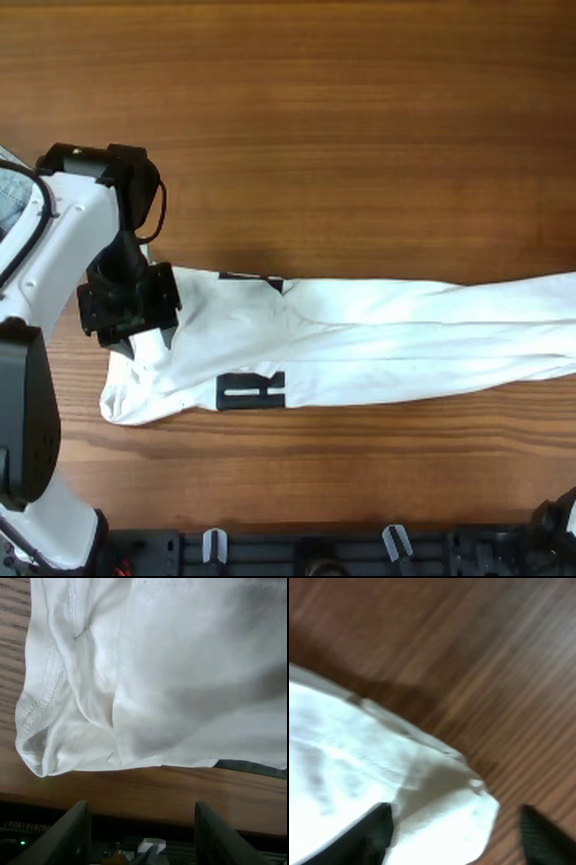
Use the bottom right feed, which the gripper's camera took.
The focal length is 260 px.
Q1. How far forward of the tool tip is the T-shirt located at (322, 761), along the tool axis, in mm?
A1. 42 mm or so.

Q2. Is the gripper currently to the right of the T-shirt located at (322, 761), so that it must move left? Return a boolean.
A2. True

